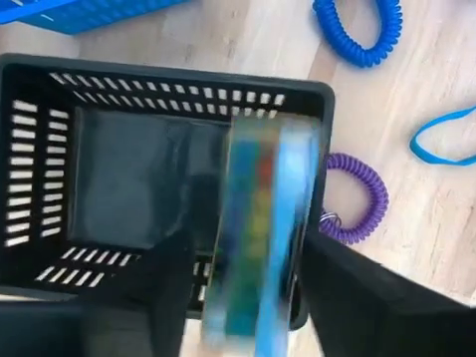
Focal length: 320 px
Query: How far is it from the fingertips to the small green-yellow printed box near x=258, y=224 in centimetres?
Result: 2.3 centimetres.
